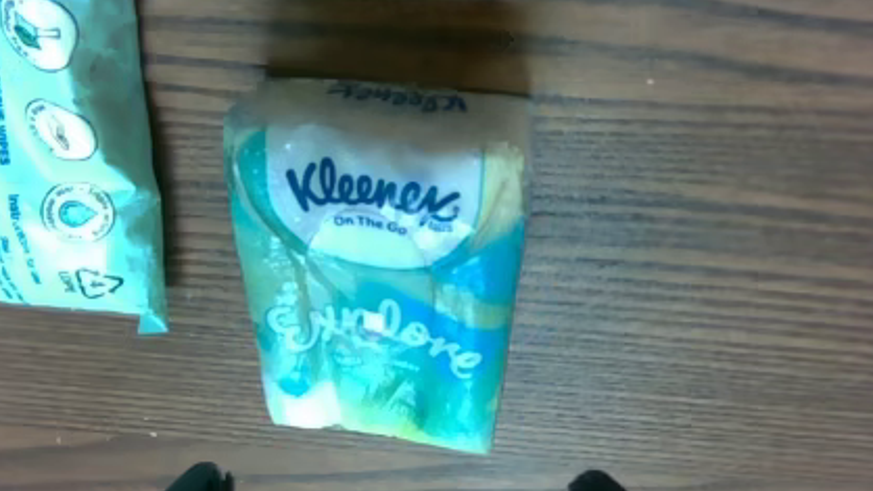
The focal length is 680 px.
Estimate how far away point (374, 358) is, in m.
0.13
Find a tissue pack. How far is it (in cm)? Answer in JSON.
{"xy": [376, 268], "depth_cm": 12.0}
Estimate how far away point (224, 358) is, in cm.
18.0
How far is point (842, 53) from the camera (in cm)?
11.9
